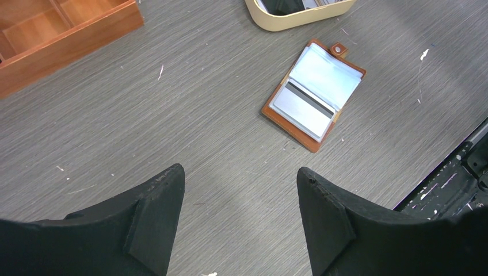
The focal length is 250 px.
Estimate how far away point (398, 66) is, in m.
0.420
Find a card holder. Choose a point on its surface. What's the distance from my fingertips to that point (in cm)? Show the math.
Where the fingertips would meet: at (239, 169), depth ≈ 14.9 cm
Card holder: at (309, 135), depth ≈ 36.2 cm
Forward = object depth - fingertip depth = 36.2 - 14.9 = 21.3 cm
Right of the fingertips ≈ 9.8 cm
Down from the fingertips ≈ -2.4 cm
Total distance = √(forward² + right² + down²) = √(21.3² + 9.8² + (-2.4)²) = 23.6 cm
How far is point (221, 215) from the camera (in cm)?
33.9
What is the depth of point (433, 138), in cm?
40.2
